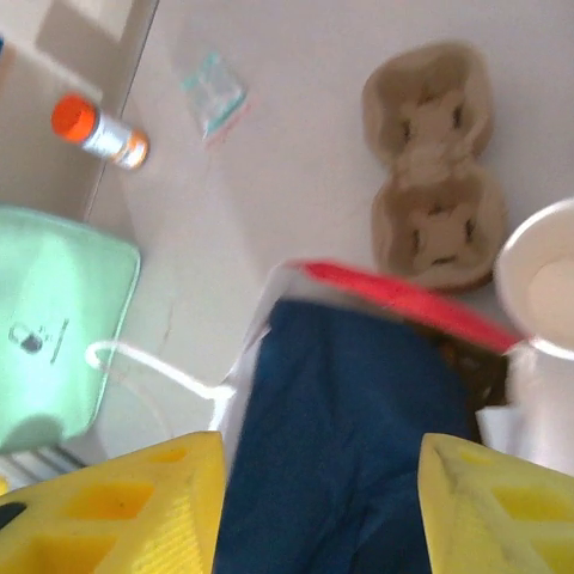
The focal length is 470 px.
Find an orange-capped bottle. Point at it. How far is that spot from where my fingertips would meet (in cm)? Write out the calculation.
Where the fingertips would meet: at (322, 455), depth ≈ 9.4 cm
Orange-capped bottle: at (104, 133), depth ≈ 55.8 cm
Forward = object depth − fingertip depth = 55.8 − 9.4 = 46.4 cm
Right of the fingertips ≈ -25.4 cm
Down from the fingertips ≈ -21.7 cm
Distance = √(forward² + right² + down²) = √(46.4² + (-25.4)² + (-21.7)²) = 57.2 cm
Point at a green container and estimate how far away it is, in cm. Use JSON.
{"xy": [19, 336], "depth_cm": 47.3}
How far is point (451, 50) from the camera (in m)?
0.39
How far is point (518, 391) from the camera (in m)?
0.18
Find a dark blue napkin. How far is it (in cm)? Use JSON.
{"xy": [342, 444], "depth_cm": 27.1}
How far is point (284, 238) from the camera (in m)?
0.52
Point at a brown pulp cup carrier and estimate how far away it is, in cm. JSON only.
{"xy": [432, 168], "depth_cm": 38.8}
